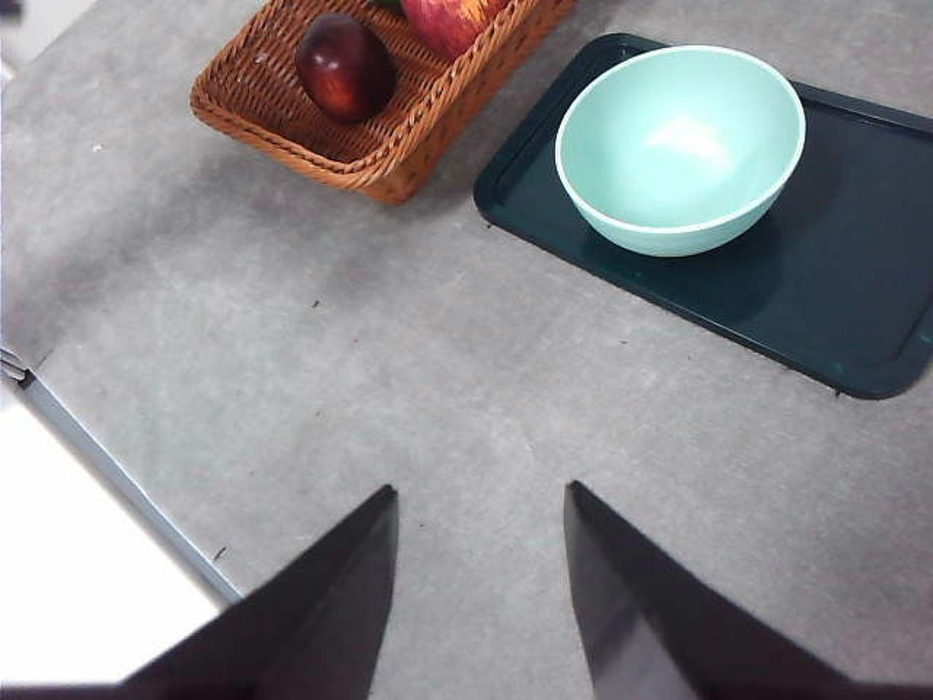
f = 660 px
estimated depth of the dark maroon plum: 43 cm.
pixel of the wicker basket: (285, 123)
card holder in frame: No.
